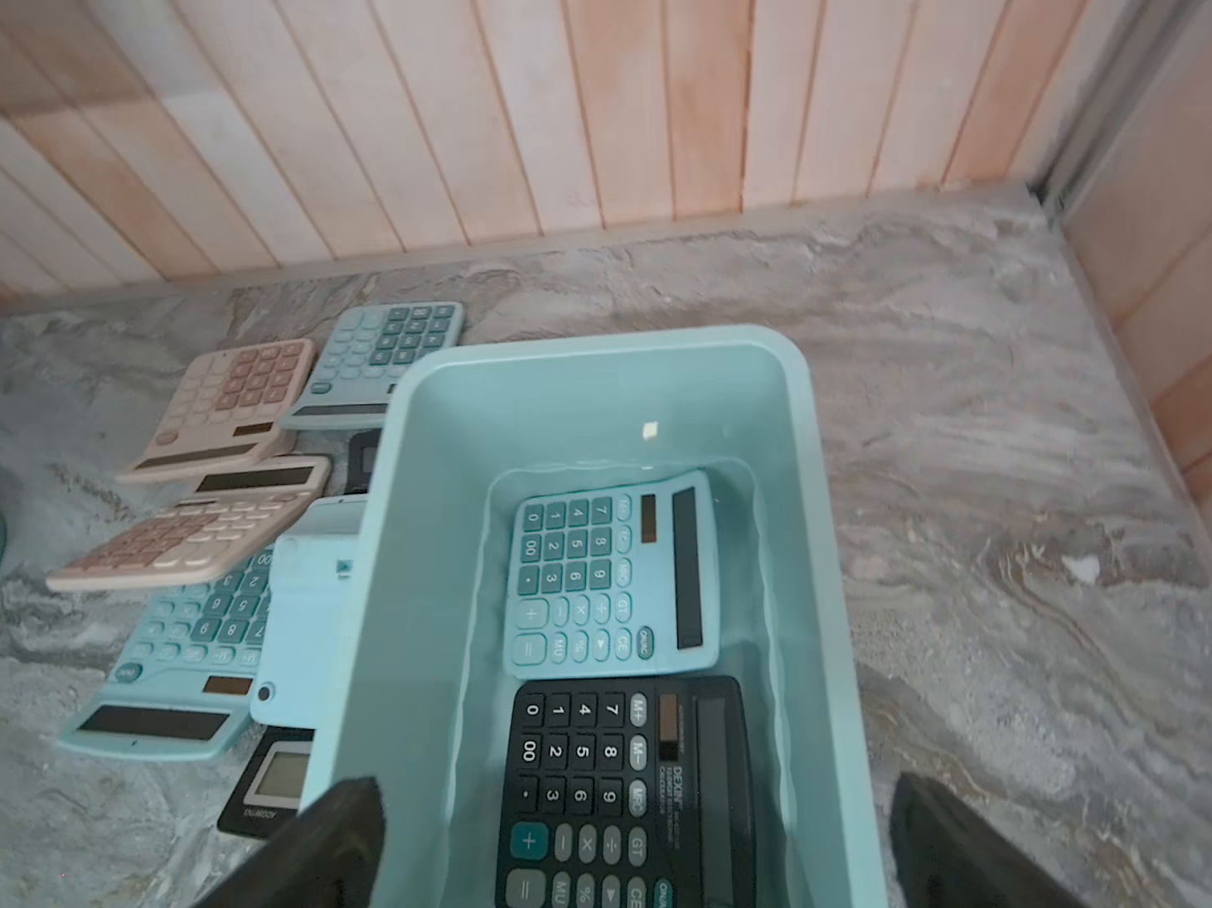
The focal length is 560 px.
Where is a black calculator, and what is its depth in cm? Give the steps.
Pixel: (625, 854)
Endpoints: (503, 796), (753, 815)
Span in the image = √((753 − 503)² + (815 − 796)²) = 251 px
True span ≈ 14.2 cm
Distance from the camera = focal length × true span ÷ span in the image = 560 × 14.2 ÷ 251 = 31.7 cm
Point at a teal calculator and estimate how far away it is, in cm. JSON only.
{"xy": [167, 709], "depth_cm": 36.3}
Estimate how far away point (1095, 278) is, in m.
0.48
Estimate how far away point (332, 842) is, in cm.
8.1
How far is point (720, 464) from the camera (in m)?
0.36
